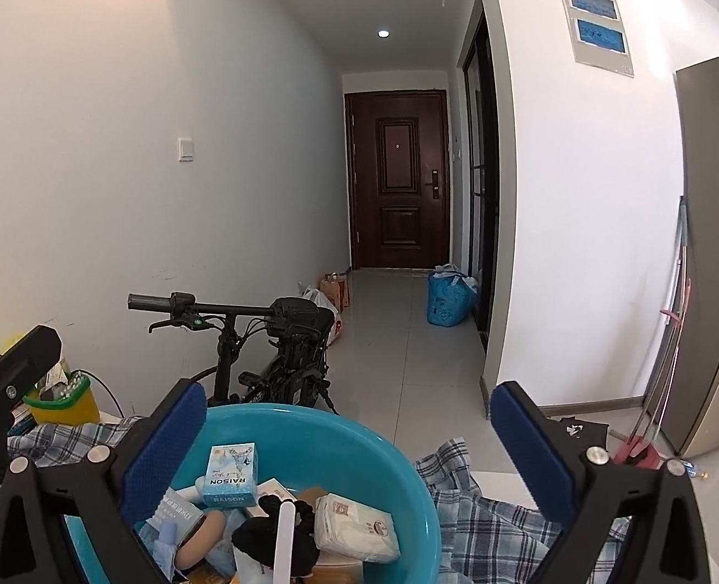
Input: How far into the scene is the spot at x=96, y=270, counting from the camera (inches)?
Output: Approximately 30.0 in.
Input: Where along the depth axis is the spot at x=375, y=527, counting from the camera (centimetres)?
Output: Approximately 24.4 cm.
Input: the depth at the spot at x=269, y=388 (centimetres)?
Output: Approximately 107.8 cm.
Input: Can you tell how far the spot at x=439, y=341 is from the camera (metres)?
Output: Approximately 2.368 m.
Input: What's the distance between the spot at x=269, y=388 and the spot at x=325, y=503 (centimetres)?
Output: Approximately 88.7 cm.
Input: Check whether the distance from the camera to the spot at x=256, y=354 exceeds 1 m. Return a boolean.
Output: True
